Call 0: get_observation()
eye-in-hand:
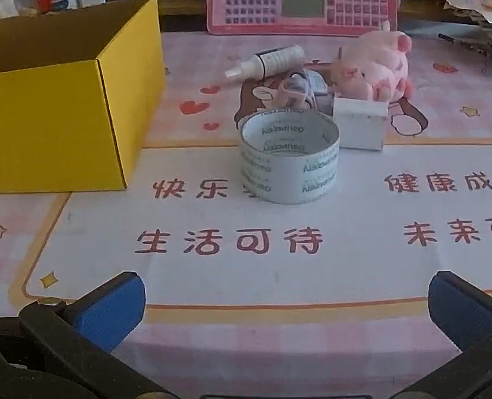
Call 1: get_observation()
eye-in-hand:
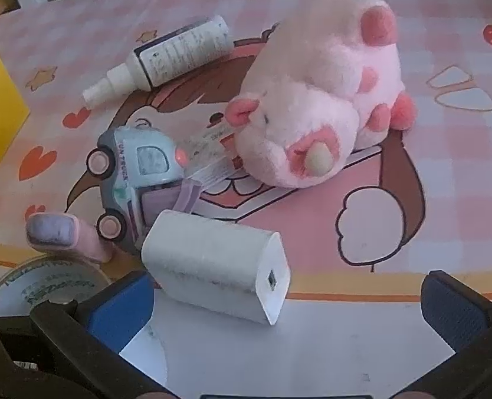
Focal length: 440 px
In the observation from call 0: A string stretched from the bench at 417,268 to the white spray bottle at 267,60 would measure 13.3 in.
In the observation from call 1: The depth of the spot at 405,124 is 9.2 in.
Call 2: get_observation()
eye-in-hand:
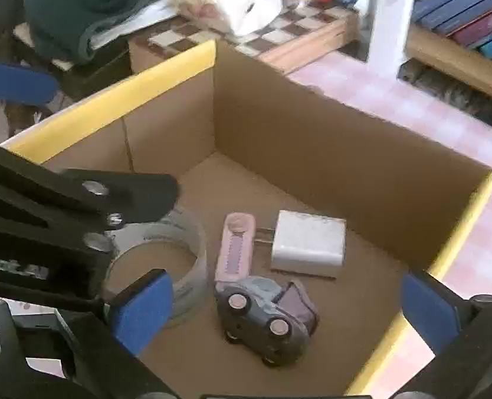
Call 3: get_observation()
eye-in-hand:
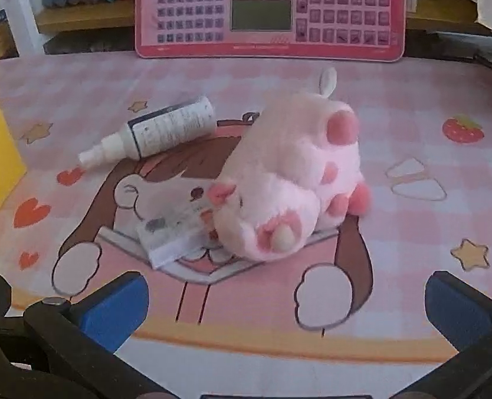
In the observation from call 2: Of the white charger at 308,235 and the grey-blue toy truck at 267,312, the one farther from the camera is the white charger.
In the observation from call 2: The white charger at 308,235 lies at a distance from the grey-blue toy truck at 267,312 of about 3.1 in.
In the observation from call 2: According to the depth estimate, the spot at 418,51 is 20.3 in from the camera.
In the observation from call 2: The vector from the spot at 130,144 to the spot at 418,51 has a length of 15.5 in.
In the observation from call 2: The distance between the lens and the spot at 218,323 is 11.8 in.
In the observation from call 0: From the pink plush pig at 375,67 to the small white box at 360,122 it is 3.6 in.
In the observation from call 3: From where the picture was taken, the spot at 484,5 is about 13.3 in away.
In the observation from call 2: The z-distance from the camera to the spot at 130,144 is 12.9 in.
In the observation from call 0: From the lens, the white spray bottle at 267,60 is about 20.8 in away.
